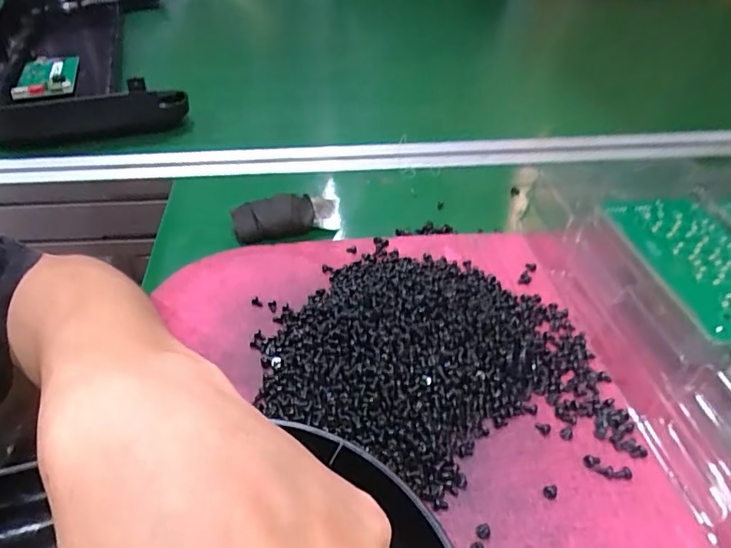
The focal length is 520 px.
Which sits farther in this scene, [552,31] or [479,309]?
[552,31]

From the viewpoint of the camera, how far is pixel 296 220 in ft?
1.165

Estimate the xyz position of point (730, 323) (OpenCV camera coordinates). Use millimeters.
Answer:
(162, 22, 259)

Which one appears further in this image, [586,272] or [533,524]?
[586,272]

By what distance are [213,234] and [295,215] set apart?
6.5 centimetres

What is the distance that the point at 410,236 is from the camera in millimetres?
349

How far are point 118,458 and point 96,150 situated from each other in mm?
404

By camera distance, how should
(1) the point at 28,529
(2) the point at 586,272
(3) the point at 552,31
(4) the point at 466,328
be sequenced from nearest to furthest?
(1) the point at 28,529, (4) the point at 466,328, (2) the point at 586,272, (3) the point at 552,31

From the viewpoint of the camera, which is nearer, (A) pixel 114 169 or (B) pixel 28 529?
(B) pixel 28 529

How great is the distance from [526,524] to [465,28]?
0.935 meters

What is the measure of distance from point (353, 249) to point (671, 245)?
0.562 feet

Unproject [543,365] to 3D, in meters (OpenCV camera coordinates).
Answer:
(0.086, 0.045, 0.270)

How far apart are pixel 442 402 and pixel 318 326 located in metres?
0.072

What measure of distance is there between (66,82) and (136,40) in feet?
1.317

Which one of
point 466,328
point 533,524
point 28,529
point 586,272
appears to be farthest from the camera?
point 586,272

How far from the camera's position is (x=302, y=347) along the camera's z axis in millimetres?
264

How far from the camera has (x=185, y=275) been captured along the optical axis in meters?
0.309

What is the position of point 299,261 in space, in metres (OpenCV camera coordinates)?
(-0.042, -0.008, 0.325)

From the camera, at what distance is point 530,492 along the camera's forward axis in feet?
0.739

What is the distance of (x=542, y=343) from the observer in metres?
0.282

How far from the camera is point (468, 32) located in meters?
0.983

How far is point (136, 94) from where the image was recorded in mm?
442

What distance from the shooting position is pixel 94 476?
11.8cm
